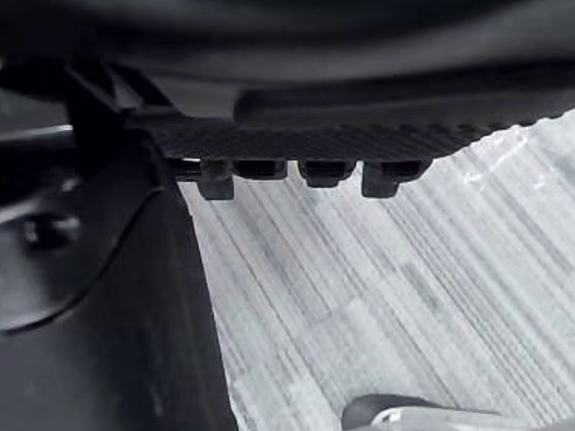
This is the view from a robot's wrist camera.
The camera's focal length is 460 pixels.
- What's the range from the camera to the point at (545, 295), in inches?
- about 19.8 inches
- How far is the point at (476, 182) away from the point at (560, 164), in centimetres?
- about 8.4 centimetres
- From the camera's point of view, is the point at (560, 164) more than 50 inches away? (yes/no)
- no
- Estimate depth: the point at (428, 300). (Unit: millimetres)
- about 533 millimetres
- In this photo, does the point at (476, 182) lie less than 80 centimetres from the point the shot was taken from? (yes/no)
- yes
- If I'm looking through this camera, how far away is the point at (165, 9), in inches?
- about 1.8 inches
